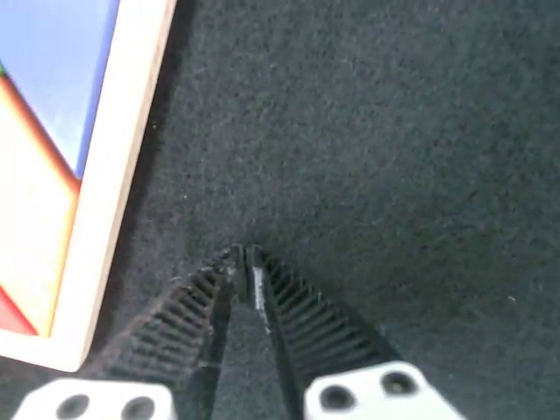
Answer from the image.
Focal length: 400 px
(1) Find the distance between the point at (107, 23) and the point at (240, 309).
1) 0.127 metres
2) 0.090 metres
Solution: 2
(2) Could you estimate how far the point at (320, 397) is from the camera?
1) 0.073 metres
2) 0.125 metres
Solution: 1
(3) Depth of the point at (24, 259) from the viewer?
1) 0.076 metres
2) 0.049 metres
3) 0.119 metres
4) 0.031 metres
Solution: 3
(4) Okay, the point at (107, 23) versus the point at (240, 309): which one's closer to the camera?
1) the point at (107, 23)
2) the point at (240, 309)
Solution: 1
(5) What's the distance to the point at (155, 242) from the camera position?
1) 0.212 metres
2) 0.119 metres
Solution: 2
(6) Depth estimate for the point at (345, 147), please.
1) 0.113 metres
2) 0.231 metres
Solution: 1
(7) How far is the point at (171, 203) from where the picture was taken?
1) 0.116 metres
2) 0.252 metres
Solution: 1
